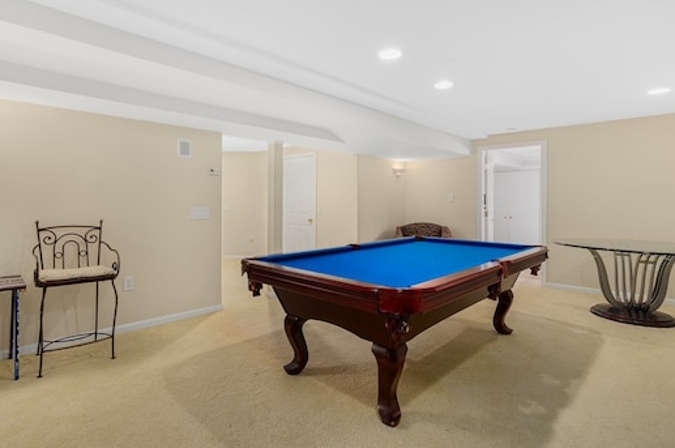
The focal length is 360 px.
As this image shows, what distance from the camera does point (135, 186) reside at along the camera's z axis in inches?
125

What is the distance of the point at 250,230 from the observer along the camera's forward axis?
7.19 meters

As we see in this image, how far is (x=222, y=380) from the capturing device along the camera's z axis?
240 cm

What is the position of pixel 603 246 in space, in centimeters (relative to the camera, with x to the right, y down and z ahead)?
(260, 21, 378)

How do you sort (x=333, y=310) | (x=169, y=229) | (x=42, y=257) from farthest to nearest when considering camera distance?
(x=169, y=229) → (x=42, y=257) → (x=333, y=310)

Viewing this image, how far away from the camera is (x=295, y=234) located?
6650 millimetres

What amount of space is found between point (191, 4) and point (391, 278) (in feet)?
6.14

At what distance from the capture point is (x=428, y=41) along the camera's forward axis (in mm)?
2316

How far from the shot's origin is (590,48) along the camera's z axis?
99.8 inches

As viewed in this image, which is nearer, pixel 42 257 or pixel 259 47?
pixel 259 47

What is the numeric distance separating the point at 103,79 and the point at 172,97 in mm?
557

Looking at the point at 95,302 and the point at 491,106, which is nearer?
the point at 95,302

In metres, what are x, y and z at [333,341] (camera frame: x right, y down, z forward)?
(-0.05, 1.01, 3.15)

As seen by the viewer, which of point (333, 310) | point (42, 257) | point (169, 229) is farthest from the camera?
point (169, 229)

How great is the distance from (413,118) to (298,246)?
3.27 meters

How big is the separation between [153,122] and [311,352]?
2.55 meters

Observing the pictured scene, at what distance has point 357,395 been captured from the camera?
2.30 m

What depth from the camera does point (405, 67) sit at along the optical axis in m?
2.76

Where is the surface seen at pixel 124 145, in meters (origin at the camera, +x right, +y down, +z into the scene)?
(-1.96, -0.72, 3.09)

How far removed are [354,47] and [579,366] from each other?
2.78 metres

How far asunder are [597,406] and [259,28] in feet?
9.79

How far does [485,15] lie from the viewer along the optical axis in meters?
2.01

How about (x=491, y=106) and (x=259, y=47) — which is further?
(x=491, y=106)
